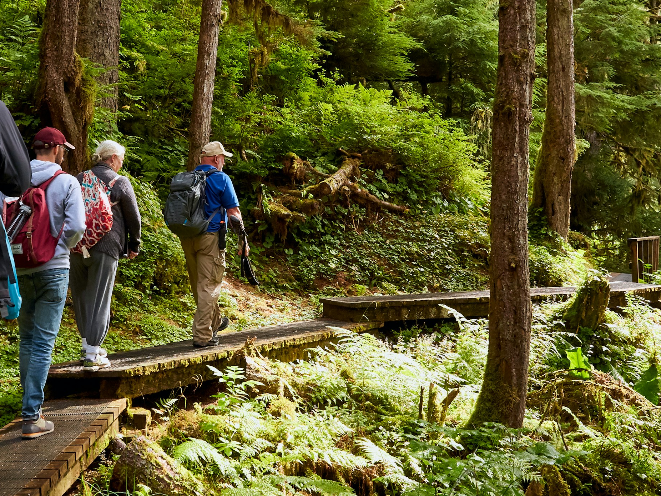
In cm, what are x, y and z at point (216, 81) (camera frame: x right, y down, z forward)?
(-228, -330, 1490)

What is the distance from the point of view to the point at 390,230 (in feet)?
51.5

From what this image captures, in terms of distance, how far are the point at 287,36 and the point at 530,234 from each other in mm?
6984

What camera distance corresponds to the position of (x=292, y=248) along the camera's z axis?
1436 cm

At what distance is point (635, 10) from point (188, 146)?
12.8 meters

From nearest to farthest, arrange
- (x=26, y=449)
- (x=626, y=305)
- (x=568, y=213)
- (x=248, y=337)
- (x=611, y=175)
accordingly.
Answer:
(x=26, y=449)
(x=248, y=337)
(x=626, y=305)
(x=568, y=213)
(x=611, y=175)

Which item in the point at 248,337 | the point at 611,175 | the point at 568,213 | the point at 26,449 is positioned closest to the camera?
the point at 26,449

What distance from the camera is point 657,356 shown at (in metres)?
11.0

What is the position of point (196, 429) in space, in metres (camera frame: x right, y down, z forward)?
(-1.14, 1.51, 6.50)

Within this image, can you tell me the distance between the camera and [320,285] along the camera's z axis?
544 inches

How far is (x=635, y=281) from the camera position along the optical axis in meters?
16.8

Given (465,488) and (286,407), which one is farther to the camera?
(286,407)

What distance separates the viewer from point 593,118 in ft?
61.9

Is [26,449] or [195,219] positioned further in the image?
[195,219]

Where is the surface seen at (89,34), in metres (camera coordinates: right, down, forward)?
(-3.31, -2.93, 10.02)

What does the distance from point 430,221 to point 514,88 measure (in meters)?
9.81

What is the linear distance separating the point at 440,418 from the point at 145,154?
7.46m

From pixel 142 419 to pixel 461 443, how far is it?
2.62m

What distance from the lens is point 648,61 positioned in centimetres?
2061

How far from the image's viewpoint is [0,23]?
11.2 m

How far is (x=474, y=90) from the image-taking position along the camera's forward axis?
62.1ft

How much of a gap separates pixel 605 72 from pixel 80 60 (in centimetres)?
1474

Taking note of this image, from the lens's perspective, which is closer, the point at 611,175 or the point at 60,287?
the point at 60,287
